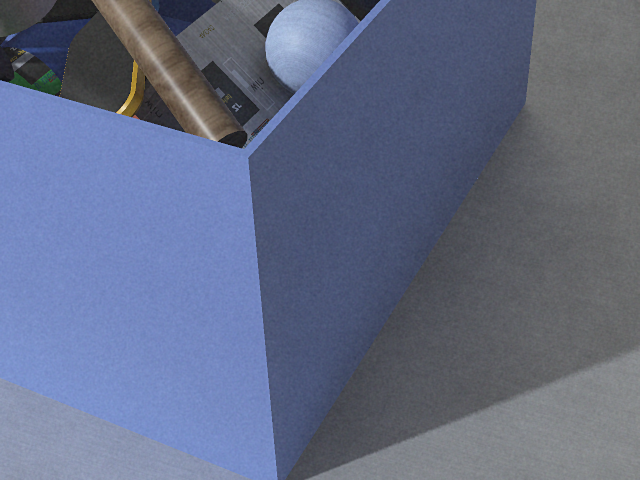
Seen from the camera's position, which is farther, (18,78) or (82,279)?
(18,78)

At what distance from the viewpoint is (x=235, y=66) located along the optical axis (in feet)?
2.076

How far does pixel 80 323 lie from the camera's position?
0.583 m

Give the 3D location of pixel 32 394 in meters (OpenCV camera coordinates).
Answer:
(-0.167, 0.090, 0.650)

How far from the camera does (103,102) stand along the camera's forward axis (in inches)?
23.74

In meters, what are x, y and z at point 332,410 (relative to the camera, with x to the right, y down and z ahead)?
(0.007, 0.097, 0.634)

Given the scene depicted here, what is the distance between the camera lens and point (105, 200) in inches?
20.06

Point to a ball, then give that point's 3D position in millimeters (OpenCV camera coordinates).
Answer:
(305, 39), at (-8, -109, 607)

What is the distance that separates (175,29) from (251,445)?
0.480 meters

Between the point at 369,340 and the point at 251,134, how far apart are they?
14.5 centimetres

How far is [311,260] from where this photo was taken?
544 mm

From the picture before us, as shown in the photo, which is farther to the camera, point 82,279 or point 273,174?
point 82,279

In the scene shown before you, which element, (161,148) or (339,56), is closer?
(161,148)

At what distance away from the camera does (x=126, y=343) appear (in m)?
0.575

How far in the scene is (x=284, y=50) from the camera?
0.613 metres

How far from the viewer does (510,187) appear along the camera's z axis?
0.782m

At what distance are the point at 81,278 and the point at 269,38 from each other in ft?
0.569

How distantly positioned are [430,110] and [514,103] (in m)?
0.198
